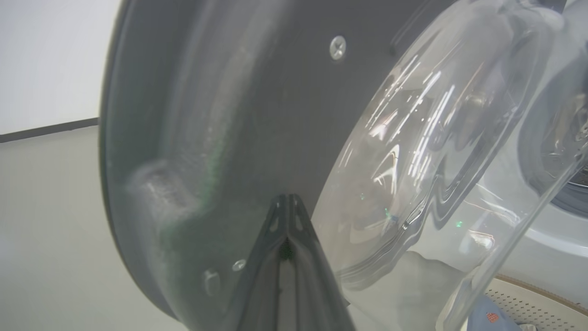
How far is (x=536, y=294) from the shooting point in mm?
420

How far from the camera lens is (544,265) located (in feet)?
1.418

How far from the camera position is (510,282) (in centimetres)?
43.2

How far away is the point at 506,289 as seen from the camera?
0.440 m
